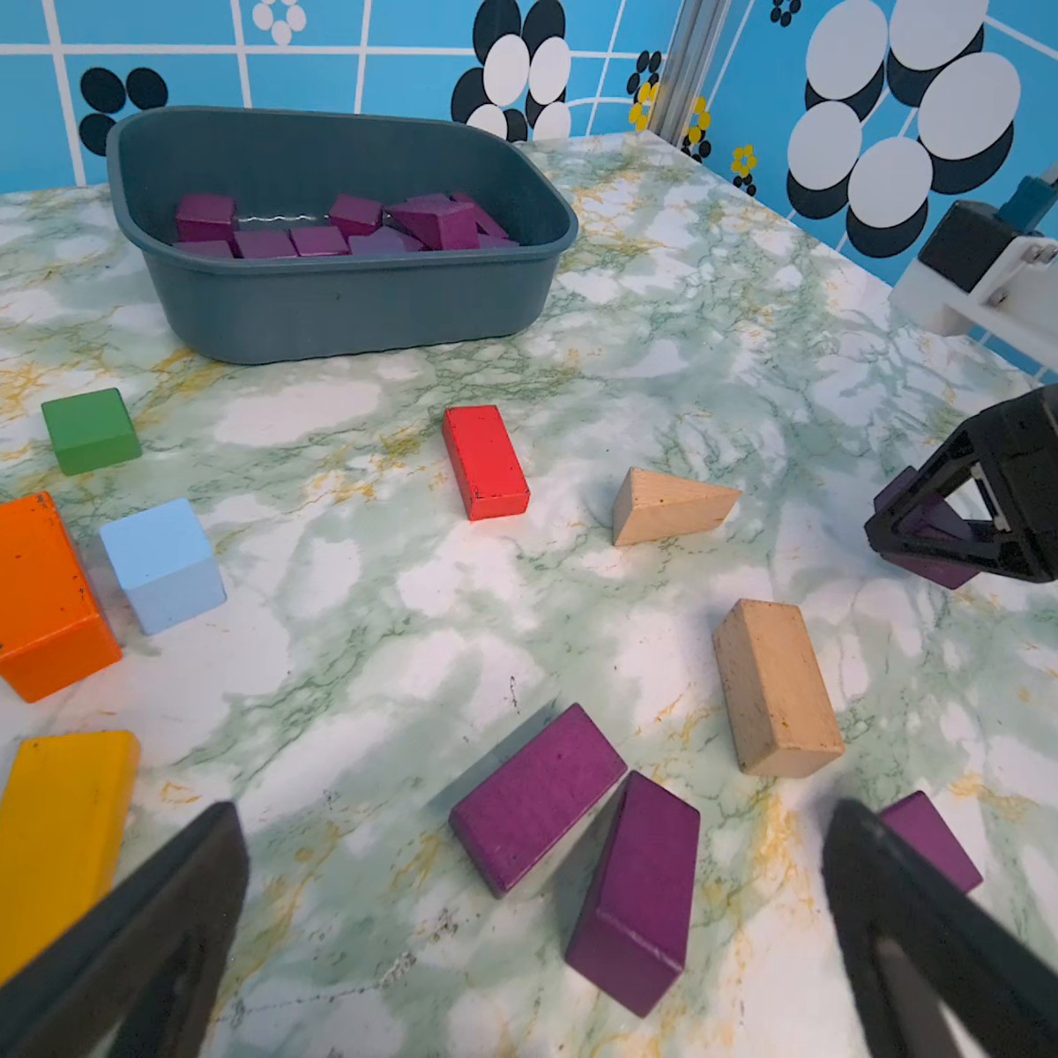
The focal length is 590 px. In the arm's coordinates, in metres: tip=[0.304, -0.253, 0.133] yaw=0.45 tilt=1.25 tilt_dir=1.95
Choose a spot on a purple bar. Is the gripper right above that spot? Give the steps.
Purple bar: at (515, 817)
Where the gripper would land: (441, 962)
Error right in the image ≈ 0.020 m
Error up in the image ≈ 0.036 m
Image right, in the arm's axes = (cos(yaw), sin(yaw)) = (cos(0.45), sin(0.45)) = (0.900, 0.435)
Image up, in the arm's axes = (-sin(yaw), cos(yaw)) = (-0.435, 0.900)
Move = error right × image right + error up × image up = 0.020 × (0.900, 0.435) + 0.036 × (-0.435, 0.900) = (0.002, 0.041) m
New position = tip + move = (0.304, -0.253) + (0.002, 0.041) = (0.306, -0.212) m
Distance to move = √(0.002² + 0.041²) = 0.041 m
Lined up (within 0.02 m)? 0.041 ≥ 0.02, so no
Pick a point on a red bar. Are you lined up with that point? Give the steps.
Red bar: at (473, 431)
Where the gripper would land: (441, 962)
Error right in the image ≈ -0.006 m (as if seen from straight overhead; perspective puts the point's pixel right of the landing spot)
Error up in the image ≈ 0.207 m
Image right, in the arm's axes = (cos(yaw), sin(yaw)) = (cos(0.45), sin(0.45)) = (0.900, 0.435)
Image up, in the arm's axes = (-sin(yaw), cos(yaw)) = (-0.435, 0.900)
Move = error right × image right + error up × image up = -0.006 × (0.900, 0.435) + 0.207 × (-0.435, 0.900) = (-0.095, 0.184) m
New position = tip + move = (0.304, -0.253) + (-0.095, 0.184) = (0.209, -0.069) m
Distance to move = √((-0.095)² + 0.184²) = 0.207 m
Lined up (within 0.02 m)? 0.207 ≥ 0.02, so no
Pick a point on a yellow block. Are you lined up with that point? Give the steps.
Yellow block: at (50, 857)
Where the gripper would land: (441, 962)
Error right in the image ≈ -0.113 m
Error up in the image ≈ 0.017 m
Image right, in the arm's axes = (cos(yaw), sin(yaw)) = (cos(0.45), sin(0.45)) = (0.900, 0.435)
Image up, in the arm's axes = (-sin(yaw), cos(yaw)) = (-0.435, 0.900)
Move = error right × image right + error up × image up = -0.113 × (0.900, 0.435) + 0.017 × (-0.435, 0.900) = (-0.109, -0.034) m
New position = tip + move = (0.304, -0.253) + (-0.109, -0.034) = (0.195, -0.287) m
Distance to move = √((-0.109)² + (-0.034)²) = 0.114 m
Lined up (within 0.02 m)? 0.114 ≥ 0.02, so no
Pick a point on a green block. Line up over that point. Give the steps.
Green block: at (92, 431)
Where the gripper would land: (441, 962)
Error right in the image ≈ -0.170 m
Error up in the image ≈ 0.167 m
Image right, in the arm's axes = (cos(yaw), sin(yaw)) = (cos(0.45), sin(0.45)) = (0.900, 0.435)
Image up, in the arm's axes = (-sin(yaw), cos(yaw)) = (-0.435, 0.900)
Move = error right × image right + error up × image up = -0.170 × (0.900, 0.435) + 0.167 × (-0.435, 0.900) = (-0.226, 0.076) m
New position = tip + move = (0.304, -0.253) + (-0.226, 0.076) = (0.078, -0.177) m
Distance to move = √((-0.226)² + 0.076²) = 0.238 m
Lined up to begin with (within 0.02 m)? 0.238 ≥ 0.02, so no
